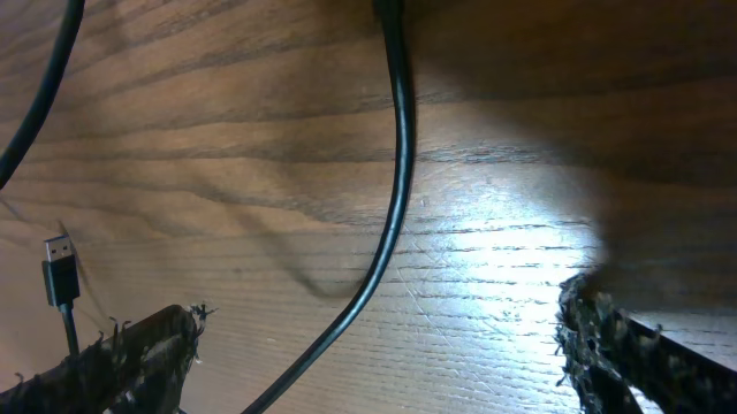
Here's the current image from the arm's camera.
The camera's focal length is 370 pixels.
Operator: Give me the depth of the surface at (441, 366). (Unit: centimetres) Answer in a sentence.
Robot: The camera sees the surface at (441, 366) at a depth of 12.4 cm.
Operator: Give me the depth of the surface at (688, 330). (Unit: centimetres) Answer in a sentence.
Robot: The camera sees the surface at (688, 330) at a depth of 8.5 cm.
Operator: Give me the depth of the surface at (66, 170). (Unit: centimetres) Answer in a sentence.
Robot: The camera sees the surface at (66, 170) at a depth of 18.2 cm.
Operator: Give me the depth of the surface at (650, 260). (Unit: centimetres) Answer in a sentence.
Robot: The camera sees the surface at (650, 260) at a depth of 8.3 cm.
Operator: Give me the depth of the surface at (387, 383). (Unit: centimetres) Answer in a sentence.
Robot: The camera sees the surface at (387, 383) at a depth of 14.0 cm.
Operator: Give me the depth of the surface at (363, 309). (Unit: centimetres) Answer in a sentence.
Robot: The camera sees the surface at (363, 309) at a depth of 13.0 cm.
